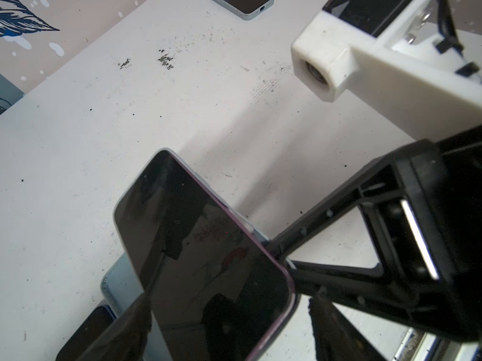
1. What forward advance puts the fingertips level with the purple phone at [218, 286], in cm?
2.1 centimetres.
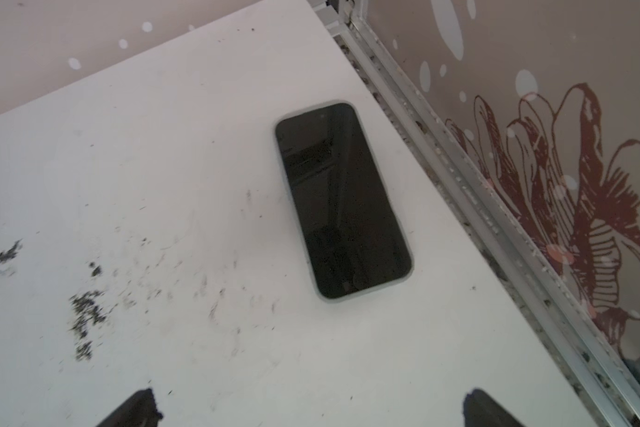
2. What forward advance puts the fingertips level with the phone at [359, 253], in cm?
13.4 centimetres.
